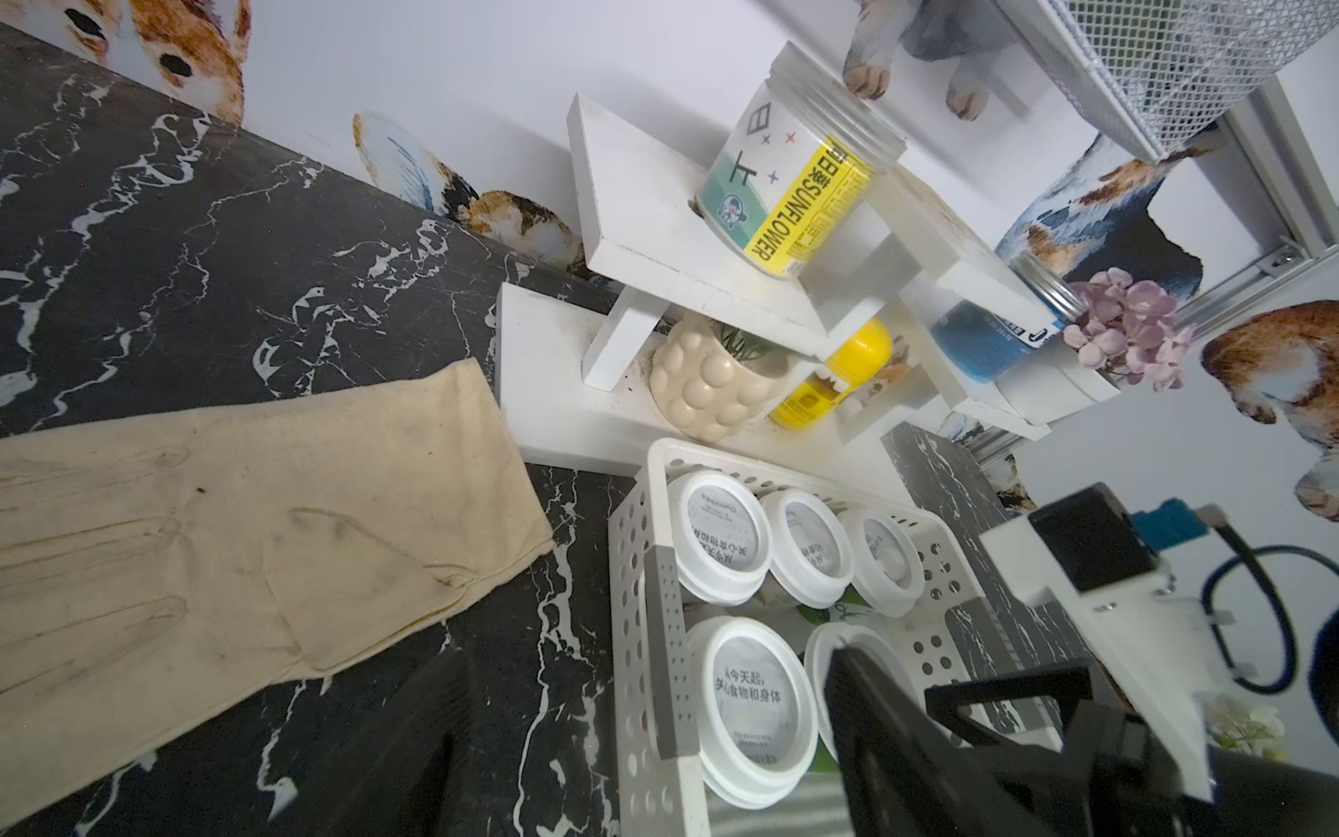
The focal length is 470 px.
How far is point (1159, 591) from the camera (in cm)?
17.4
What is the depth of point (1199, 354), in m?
0.608
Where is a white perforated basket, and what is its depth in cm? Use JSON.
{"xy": [662, 794], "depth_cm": 19.1}
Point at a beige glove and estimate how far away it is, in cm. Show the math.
Position in the image: (225, 547)
Edges: (155, 415), (279, 681)
Size in the image = sqrt((279 - 155)^2 + (681 - 415)^2) = 293 px
Physical size ≈ 12.4 cm
Distance = focal length * physical size / size in the image = 470 * 12.4 / 293 = 19.9 cm
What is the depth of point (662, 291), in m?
0.225
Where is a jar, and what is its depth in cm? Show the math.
Position in the image: (811, 146)
Edges: (736, 125), (846, 214)
Size in the image = sqrt((846 - 736)^2 + (214 - 125)^2) = 141 px
Physical size ≈ 7.5 cm
Distance = focal length * physical size / size in the image = 470 * 7.5 / 141 = 25.0 cm
